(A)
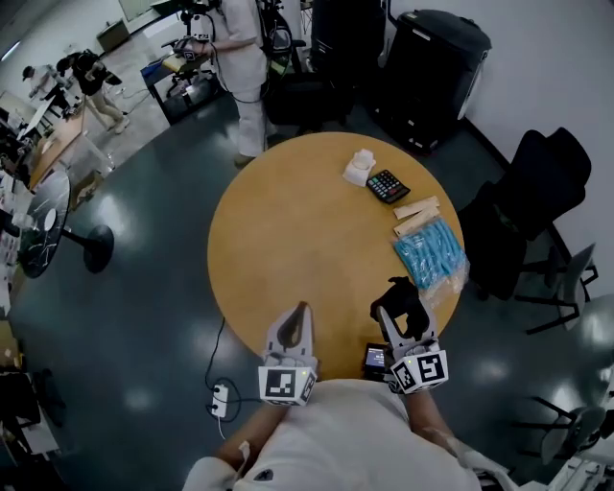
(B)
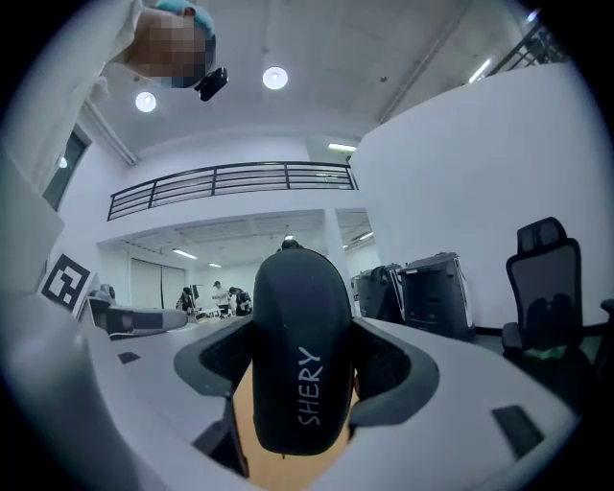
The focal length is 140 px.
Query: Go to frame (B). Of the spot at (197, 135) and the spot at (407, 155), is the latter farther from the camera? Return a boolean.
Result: False
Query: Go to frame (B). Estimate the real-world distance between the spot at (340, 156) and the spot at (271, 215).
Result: Approx. 420cm.
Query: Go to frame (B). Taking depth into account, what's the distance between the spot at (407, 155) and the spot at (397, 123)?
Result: Approx. 60cm.
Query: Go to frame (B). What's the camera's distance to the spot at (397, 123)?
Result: Approx. 164cm.
